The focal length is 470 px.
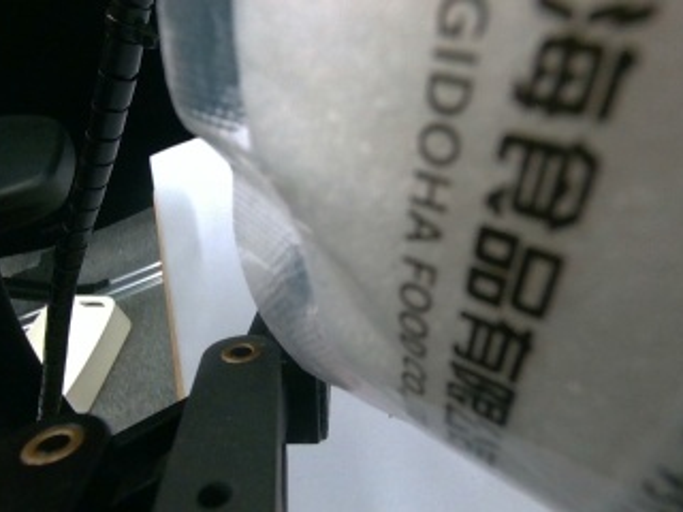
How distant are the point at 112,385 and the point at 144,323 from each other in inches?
6.80

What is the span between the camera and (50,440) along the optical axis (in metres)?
0.07

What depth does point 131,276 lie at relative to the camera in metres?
1.33

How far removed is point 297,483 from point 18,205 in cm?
16.6

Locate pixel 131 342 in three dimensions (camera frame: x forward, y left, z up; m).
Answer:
(1.180, 0.525, -0.217)

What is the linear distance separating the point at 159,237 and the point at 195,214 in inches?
1.12

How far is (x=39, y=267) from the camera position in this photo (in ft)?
4.60

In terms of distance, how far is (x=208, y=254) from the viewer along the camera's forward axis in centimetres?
29.5

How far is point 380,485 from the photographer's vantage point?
7.25 inches

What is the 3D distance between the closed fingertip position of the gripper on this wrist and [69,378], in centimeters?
111.8

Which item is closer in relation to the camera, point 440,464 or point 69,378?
point 440,464

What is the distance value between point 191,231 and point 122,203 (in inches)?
40.97

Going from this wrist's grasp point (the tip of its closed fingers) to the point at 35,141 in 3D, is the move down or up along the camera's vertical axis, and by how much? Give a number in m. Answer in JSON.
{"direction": "up", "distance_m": 0.060}

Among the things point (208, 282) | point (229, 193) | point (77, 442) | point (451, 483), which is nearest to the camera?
point (77, 442)

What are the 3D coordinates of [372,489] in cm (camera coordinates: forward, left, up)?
(18.4, -1.2, -9.3)

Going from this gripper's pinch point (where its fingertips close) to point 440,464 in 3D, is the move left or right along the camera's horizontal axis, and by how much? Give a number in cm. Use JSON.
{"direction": "right", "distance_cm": 2.7}

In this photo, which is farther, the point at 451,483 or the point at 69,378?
the point at 69,378

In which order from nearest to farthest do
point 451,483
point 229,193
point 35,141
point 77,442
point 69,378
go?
point 77,442 → point 451,483 → point 35,141 → point 229,193 → point 69,378

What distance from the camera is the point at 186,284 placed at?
0.28 metres

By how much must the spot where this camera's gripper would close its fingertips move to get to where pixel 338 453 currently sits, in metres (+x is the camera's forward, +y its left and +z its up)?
(0.085, 0.015, -0.077)

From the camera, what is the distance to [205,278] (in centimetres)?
28.2

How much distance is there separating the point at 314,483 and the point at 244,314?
0.10m

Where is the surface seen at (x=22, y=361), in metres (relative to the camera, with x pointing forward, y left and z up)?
(0.267, 0.179, -0.059)

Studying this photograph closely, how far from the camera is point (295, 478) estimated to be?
0.19 m

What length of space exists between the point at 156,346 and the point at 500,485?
1.11m

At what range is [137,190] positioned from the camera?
1.20 m
